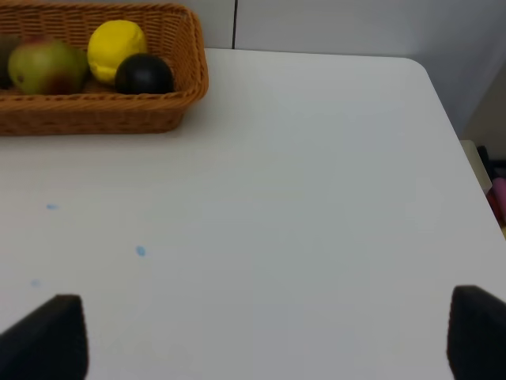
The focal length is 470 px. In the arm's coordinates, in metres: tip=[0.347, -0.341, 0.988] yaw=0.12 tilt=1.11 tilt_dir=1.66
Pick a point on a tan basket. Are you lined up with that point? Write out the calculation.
Tan basket: at (103, 111)
Spot straight below the gripper: below the image
Gap right in the image ≈ -0.138 m
Gap up in the image ≈ 0.322 m
Image right, in the arm's axes = (cos(yaw), sin(yaw)) = (cos(0.12), sin(0.12)) = (0.993, 0.120)
Image up, in the arm's axes = (-sin(yaw), cos(yaw)) = (-0.120, 0.993)
Move = gap right × image right + gap up × image up = -0.138 × (0.993, 0.120) + 0.322 × (-0.120, 0.993) = (-0.176, 0.303) m
Goal = tip + move = (0.347, -0.341) + (-0.176, 0.303) = (0.171, -0.038) m
Length of the move = √((-0.176)² + 0.303²) = 0.350 m
Lined up (within 0.02 m)? 0.350 ≥ 0.02, so no
